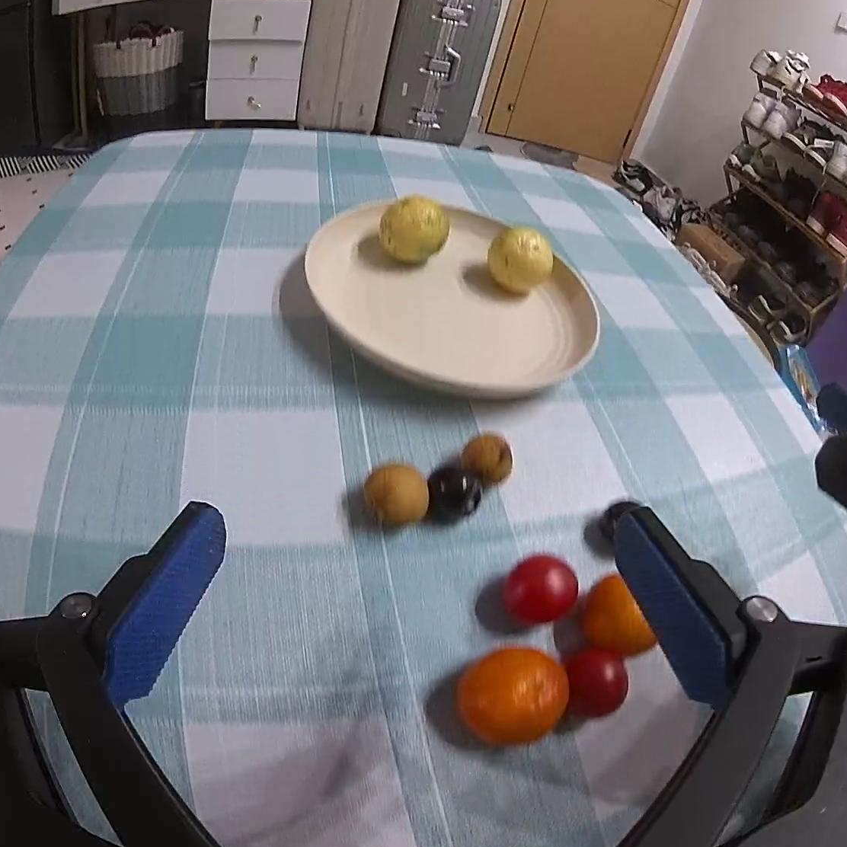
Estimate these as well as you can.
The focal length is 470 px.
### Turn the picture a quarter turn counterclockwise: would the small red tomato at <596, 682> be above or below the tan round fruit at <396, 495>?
above

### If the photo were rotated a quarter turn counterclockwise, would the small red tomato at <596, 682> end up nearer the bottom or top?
top

